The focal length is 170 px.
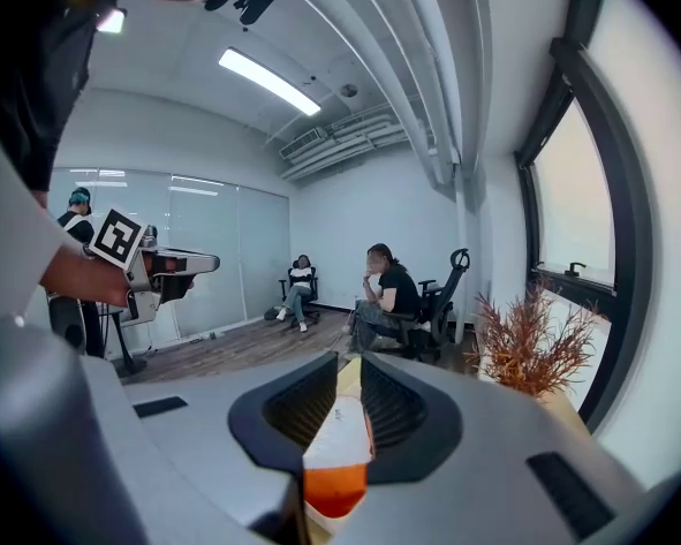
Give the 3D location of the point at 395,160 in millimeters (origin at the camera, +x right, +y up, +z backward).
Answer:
(819, 1676, -2255)

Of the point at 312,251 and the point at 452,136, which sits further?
the point at 312,251

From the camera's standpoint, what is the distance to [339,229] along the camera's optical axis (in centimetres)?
296.3

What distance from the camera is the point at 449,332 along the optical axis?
195.4 centimetres

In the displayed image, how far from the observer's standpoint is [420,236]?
2.227 metres

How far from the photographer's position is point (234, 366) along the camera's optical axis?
5.064 feet

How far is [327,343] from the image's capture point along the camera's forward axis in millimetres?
2076

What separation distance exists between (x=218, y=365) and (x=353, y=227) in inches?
103.52

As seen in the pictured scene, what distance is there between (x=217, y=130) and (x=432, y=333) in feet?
13.097

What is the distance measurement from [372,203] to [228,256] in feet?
7.964

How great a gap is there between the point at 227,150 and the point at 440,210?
3452mm

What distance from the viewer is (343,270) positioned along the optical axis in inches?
118.89

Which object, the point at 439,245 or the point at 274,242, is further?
the point at 274,242

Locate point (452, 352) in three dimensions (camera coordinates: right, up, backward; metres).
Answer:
(1.183, -0.863, -1.578)

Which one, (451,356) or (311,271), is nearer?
(451,356)

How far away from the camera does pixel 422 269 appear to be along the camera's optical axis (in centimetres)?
226.1

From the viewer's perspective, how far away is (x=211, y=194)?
2.207 metres
